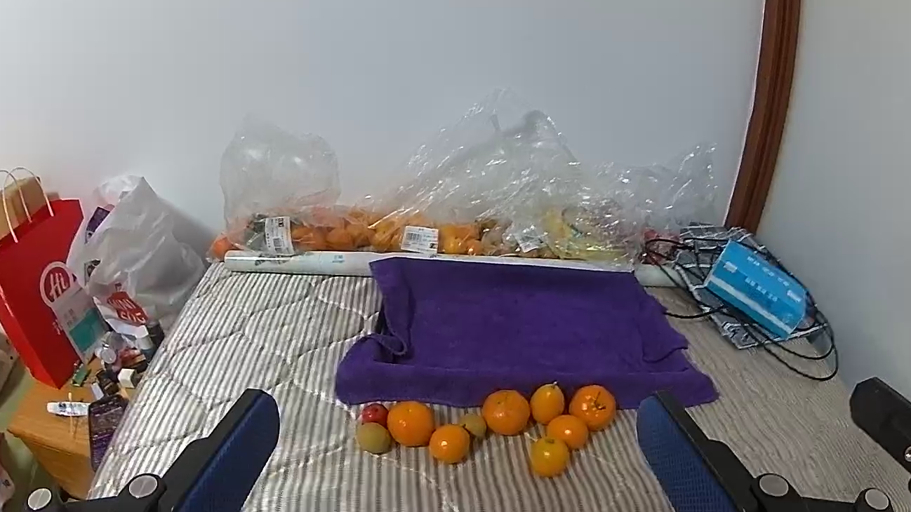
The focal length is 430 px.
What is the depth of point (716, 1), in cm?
55.7
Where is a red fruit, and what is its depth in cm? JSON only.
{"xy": [374, 412], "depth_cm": 36.2}
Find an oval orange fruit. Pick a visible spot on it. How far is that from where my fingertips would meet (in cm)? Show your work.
Where the fingertips would meet: at (459, 383), depth ≈ 13.1 cm
Oval orange fruit: at (409, 421), depth ≈ 34.5 cm
Forward = object depth - fingertip depth = 34.5 - 13.1 = 21.4 cm
Right of the fingertips ≈ -4.2 cm
Down from the fingertips ≈ 9.1 cm
Total distance = sqrt(forward^2 + right^2 + down^2) = sqrt(21.4^2 + (-4.2)^2 + 9.1^2) = 23.6 cm
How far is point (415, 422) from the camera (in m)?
0.345
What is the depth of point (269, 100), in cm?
58.6
